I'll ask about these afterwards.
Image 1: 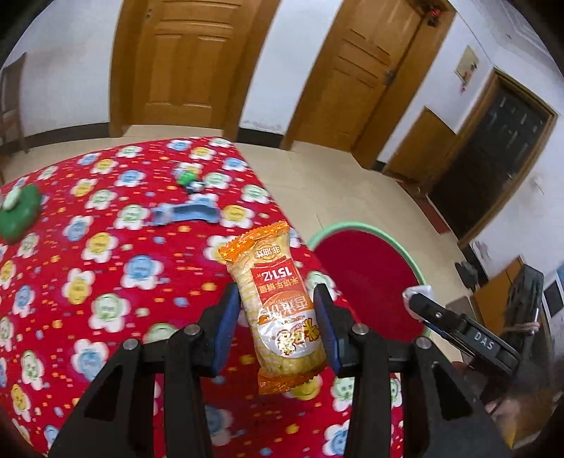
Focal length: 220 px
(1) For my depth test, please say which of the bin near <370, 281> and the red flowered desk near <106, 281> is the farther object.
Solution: bin
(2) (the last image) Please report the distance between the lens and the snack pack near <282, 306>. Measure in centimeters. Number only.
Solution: 10.8
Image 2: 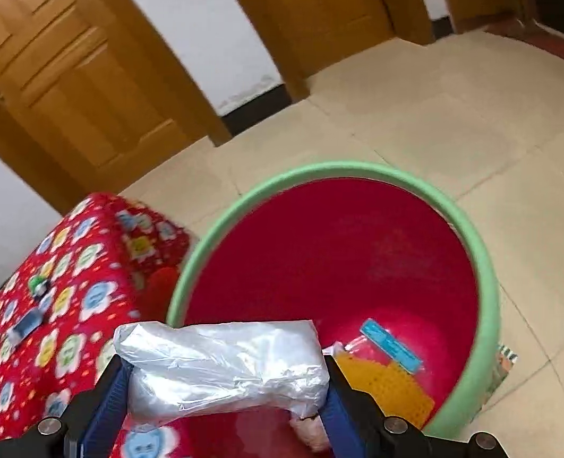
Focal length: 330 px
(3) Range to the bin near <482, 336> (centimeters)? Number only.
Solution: 12.7
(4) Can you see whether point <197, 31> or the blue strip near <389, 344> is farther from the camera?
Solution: point <197, 31>
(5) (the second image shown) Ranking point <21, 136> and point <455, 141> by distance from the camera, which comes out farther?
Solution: point <21, 136>
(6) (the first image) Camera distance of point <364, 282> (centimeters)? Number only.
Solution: 43.5
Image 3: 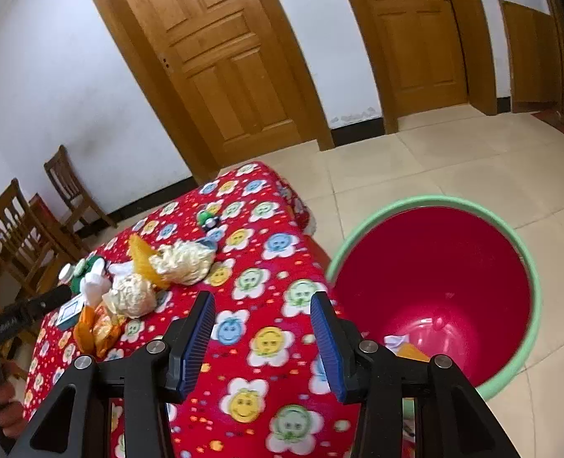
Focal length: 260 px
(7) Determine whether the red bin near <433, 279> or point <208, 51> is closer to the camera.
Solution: red bin near <433, 279>
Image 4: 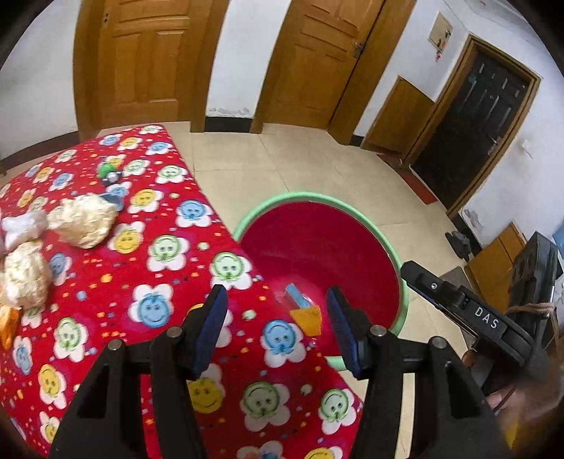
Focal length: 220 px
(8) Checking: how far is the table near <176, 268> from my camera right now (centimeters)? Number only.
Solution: 16.5
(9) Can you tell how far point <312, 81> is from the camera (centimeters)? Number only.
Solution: 150.4
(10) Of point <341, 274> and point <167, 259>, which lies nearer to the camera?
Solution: point <167, 259>
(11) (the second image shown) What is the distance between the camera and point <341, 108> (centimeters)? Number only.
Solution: 136.7
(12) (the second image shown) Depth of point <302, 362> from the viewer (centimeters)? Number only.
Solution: 9.7
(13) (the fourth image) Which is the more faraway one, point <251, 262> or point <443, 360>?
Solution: point <251, 262>
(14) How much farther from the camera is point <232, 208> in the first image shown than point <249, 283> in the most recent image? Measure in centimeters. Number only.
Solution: 7.8
